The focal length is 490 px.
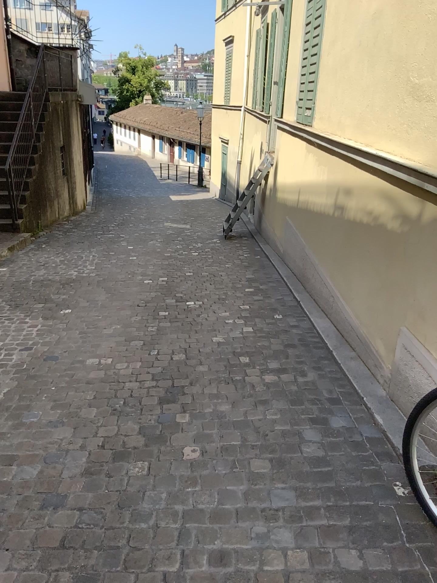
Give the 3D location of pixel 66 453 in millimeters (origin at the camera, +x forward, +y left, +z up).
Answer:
(2355, 743, -791)

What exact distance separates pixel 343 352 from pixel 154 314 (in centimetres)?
175

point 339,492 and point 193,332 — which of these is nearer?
point 339,492

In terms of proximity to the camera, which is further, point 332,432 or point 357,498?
point 332,432

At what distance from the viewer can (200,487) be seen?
2.10 m

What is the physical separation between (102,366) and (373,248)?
197 centimetres

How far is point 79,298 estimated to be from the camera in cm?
483

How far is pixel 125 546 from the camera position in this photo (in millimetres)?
1807

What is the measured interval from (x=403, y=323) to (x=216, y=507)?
1415mm

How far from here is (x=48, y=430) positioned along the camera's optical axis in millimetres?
2559

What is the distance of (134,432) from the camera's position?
251cm

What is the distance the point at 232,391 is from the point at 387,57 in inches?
88.3

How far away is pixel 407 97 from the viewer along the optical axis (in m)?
2.65

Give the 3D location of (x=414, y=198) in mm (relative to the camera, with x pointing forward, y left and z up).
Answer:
(2654, -1064, 500)

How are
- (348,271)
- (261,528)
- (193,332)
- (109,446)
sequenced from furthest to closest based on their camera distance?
(193,332) > (348,271) > (109,446) > (261,528)

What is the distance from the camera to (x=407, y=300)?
2.64 metres

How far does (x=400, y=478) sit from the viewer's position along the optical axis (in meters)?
2.14

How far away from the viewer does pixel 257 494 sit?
206 centimetres

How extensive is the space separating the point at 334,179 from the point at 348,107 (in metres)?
0.62

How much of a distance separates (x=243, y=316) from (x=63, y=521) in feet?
8.60

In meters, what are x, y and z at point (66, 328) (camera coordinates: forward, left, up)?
(4.04, 1.28, -0.32)

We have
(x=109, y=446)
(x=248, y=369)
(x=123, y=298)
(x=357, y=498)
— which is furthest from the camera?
(x=123, y=298)

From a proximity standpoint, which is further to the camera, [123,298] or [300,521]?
[123,298]
